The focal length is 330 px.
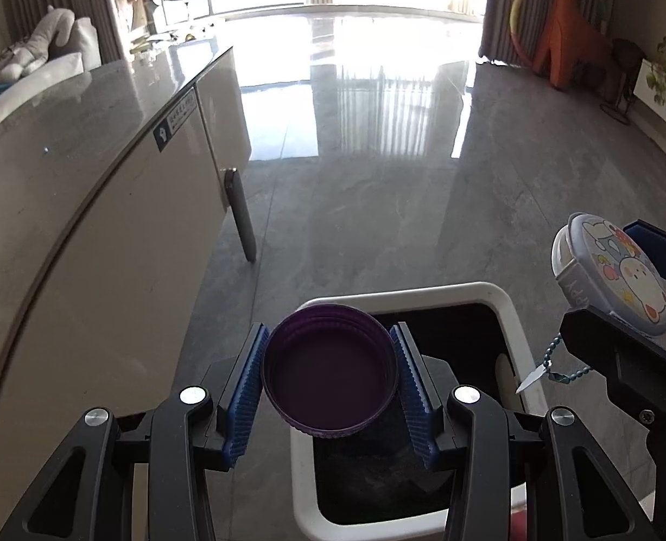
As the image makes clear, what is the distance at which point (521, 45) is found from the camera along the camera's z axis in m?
1.397

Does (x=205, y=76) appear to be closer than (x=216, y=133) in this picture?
Yes

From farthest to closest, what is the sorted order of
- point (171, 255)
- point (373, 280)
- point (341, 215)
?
point (341, 215) > point (373, 280) > point (171, 255)

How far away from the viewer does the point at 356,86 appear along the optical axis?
50.25 inches

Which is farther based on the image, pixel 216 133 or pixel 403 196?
pixel 403 196

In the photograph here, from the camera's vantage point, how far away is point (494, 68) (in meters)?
1.529

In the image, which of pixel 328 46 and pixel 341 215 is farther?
pixel 328 46

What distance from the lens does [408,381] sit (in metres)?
0.092

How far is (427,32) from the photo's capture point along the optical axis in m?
2.080

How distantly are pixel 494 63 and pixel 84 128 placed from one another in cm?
213.1

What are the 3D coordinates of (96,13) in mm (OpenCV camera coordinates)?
(-1455, -1551, 1181)

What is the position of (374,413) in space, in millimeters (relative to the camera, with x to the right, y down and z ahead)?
(14, 48, 104)

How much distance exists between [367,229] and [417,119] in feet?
1.925

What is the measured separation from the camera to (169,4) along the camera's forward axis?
7.191 feet

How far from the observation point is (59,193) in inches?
7.98

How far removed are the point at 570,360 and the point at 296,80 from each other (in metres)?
1.480

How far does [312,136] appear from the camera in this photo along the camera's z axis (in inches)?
39.19

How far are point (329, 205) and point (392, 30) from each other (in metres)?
2.202

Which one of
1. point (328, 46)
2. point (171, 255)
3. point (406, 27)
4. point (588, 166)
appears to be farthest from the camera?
point (406, 27)

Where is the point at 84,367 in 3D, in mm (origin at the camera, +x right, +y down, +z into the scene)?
(-186, 76, 193)

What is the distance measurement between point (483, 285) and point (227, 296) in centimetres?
48.7

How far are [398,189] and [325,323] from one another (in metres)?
0.743

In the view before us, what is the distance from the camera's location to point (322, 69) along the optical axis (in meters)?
1.441
